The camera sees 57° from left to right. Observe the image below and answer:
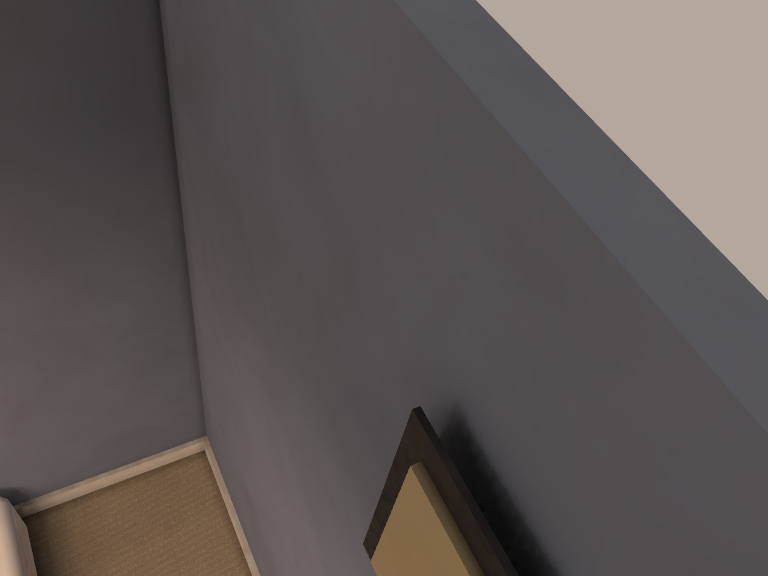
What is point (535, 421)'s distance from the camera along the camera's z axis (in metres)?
0.63

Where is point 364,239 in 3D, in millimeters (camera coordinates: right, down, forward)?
(-24, -60, 868)

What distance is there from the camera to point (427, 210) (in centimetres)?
70.2

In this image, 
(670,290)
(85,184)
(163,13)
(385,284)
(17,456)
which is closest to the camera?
(670,290)

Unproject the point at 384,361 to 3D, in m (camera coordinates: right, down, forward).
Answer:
(0.001, 0.097, 0.924)

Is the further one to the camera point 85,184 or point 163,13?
point 85,184

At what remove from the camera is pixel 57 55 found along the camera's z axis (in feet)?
4.97

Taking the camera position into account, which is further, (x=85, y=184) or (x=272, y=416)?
(x=85, y=184)

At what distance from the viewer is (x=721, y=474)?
0.45 metres

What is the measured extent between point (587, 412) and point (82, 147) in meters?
1.53

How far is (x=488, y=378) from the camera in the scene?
27.01 inches

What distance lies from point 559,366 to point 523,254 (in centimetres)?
9.6

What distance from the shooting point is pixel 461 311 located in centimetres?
69.7

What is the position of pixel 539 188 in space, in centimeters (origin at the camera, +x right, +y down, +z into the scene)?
(11.8, -7.5, 53.3)

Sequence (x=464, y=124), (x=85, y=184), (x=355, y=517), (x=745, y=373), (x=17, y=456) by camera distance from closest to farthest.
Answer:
1. (x=745, y=373)
2. (x=464, y=124)
3. (x=355, y=517)
4. (x=85, y=184)
5. (x=17, y=456)

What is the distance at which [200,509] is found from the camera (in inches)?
118.79

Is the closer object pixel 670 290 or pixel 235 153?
pixel 670 290

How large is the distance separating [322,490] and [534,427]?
89.5 centimetres

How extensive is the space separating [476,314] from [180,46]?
3.560ft

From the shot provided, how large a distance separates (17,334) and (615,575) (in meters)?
1.99

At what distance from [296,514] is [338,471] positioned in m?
0.55

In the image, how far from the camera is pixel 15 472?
8.701 feet

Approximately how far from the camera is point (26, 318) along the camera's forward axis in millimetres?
2067
